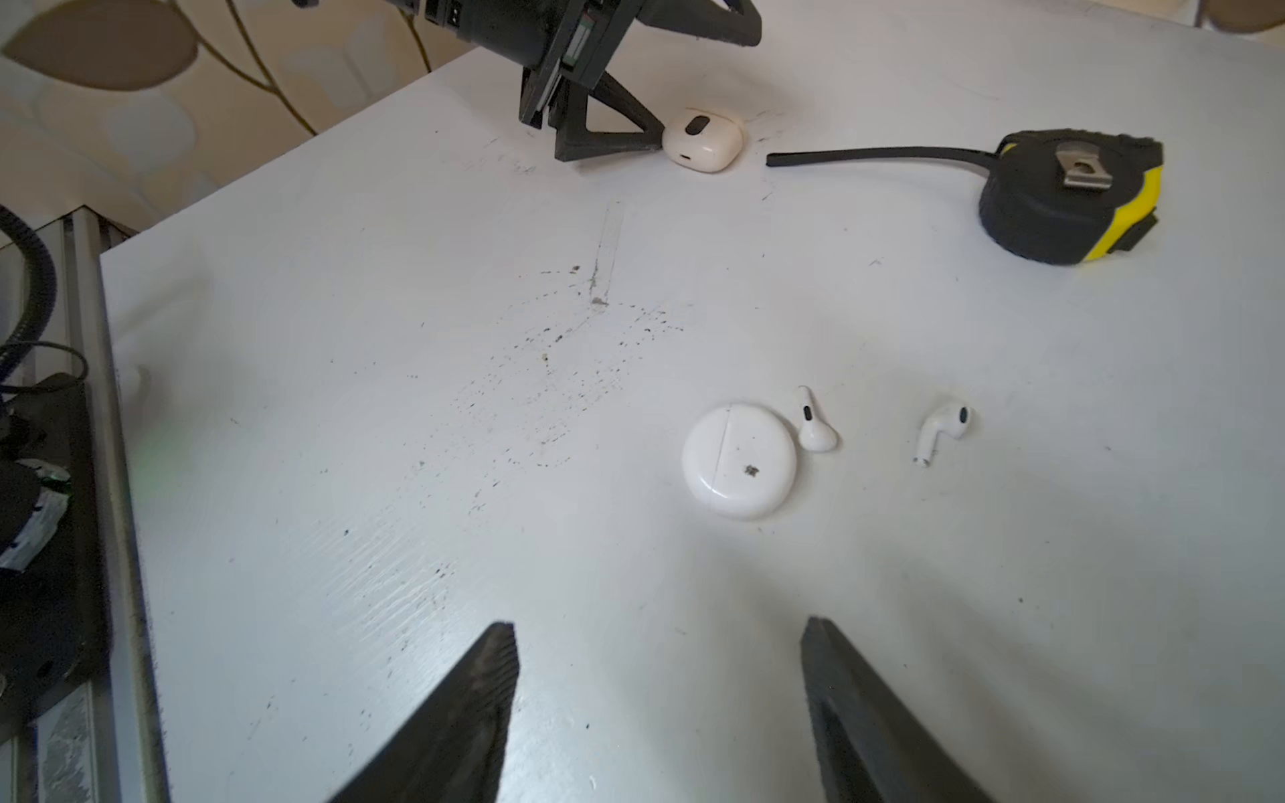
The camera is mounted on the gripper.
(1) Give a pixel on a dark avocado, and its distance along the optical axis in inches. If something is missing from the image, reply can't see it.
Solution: can't see it
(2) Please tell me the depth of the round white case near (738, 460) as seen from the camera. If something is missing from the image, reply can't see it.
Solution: Approximately 7.5 inches
